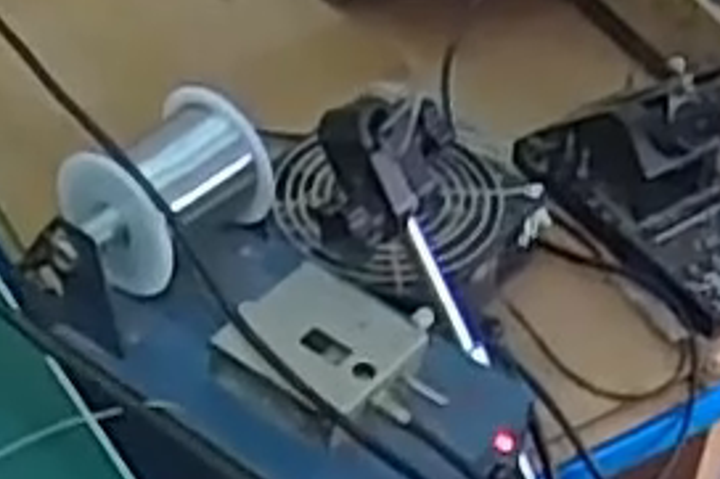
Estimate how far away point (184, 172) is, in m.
0.652
